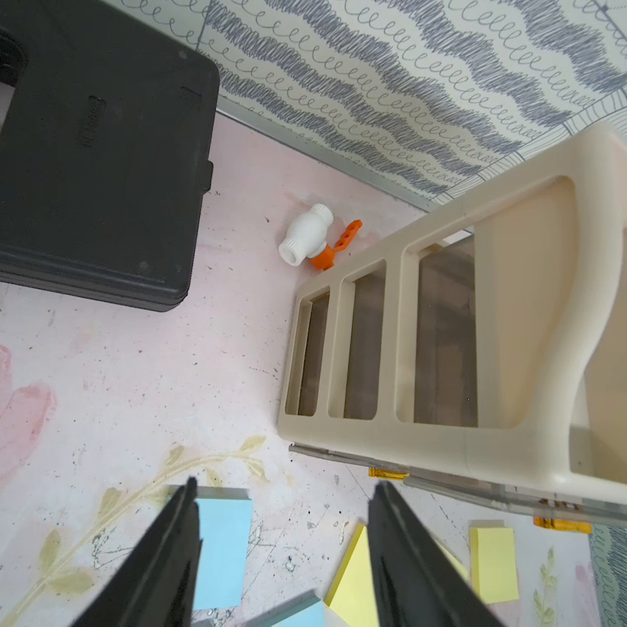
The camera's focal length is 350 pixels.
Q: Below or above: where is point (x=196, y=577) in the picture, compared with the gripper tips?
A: below
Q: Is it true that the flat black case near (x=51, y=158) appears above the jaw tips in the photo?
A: yes
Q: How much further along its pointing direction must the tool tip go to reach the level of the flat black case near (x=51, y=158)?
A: ~207 millimetres
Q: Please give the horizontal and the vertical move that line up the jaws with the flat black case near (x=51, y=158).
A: 167 millimetres to the left, 62 millimetres up
